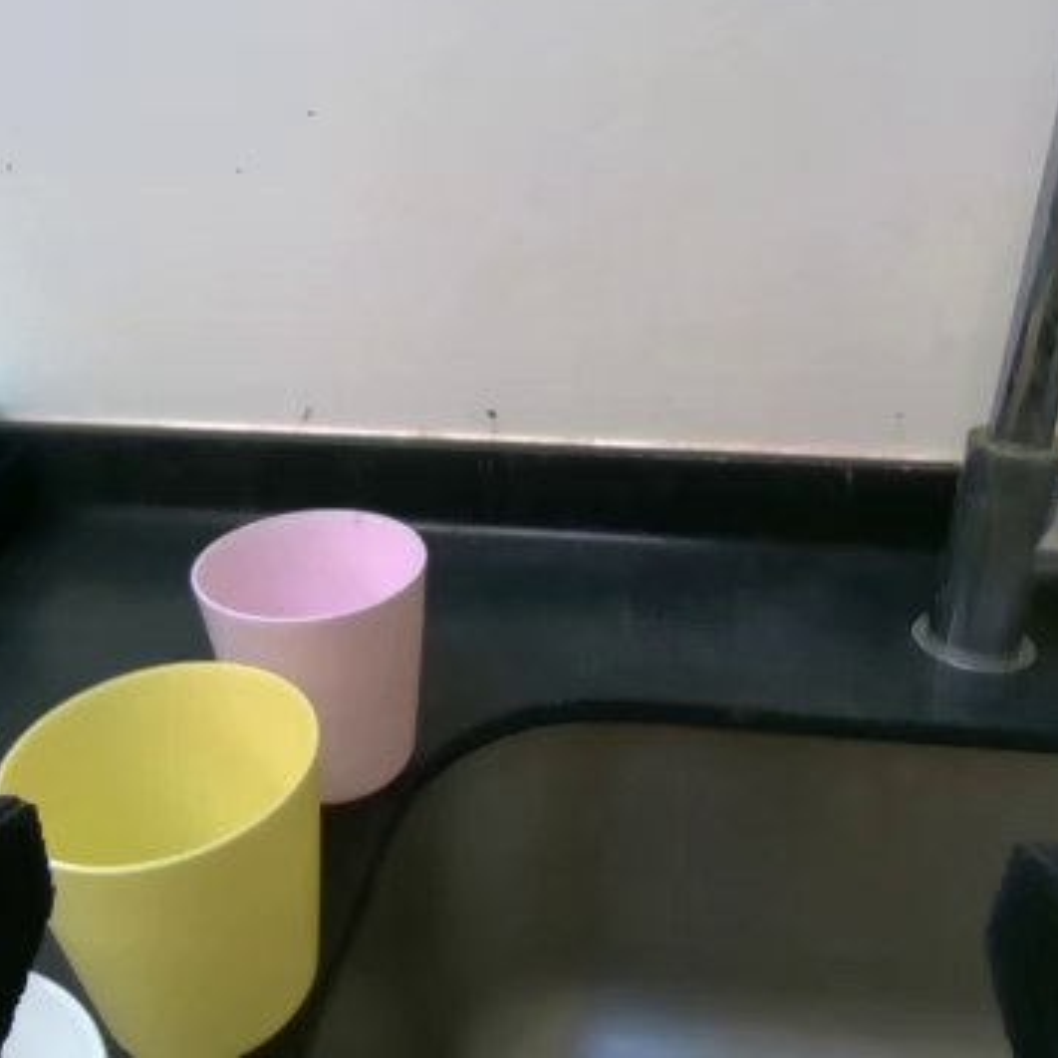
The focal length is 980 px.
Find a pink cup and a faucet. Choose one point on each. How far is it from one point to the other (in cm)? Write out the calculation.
Pink cup: at (306, 581), depth ≈ 35.4 cm
Faucet: at (1023, 536), depth ≈ 37.6 cm
Offset in the image plane ≈ 27.2 cm
Depth offset = 37.6 - 35.4 = 2.2 cm
Straight-line distance = √(offset in the image plane² + depth offset²) = √(27.2² + 2.2²) = 27.3 cm
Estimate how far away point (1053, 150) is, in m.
0.34
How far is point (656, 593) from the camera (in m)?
0.46
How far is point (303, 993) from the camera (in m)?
0.26
